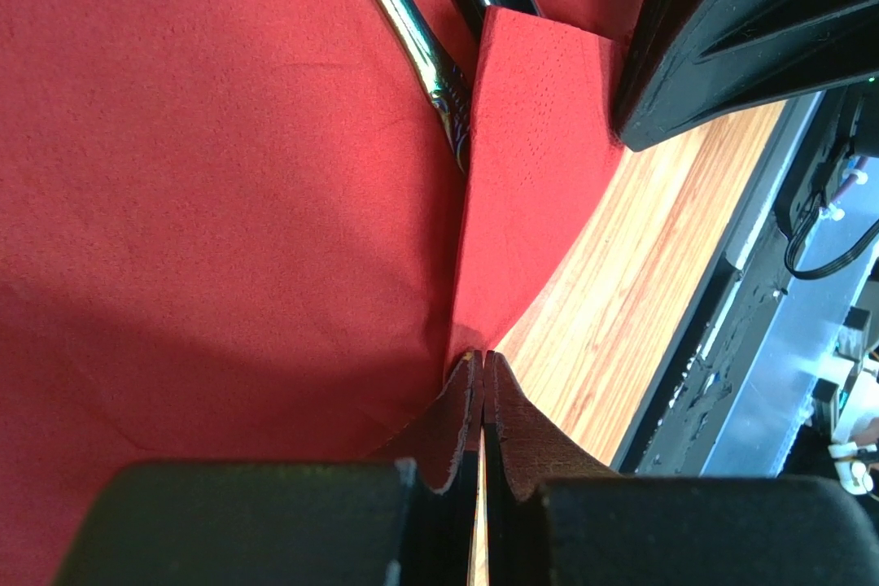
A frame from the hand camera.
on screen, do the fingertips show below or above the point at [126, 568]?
Above.
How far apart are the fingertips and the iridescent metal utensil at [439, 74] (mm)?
77 mm.
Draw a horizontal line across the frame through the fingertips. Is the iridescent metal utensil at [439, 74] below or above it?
Above.
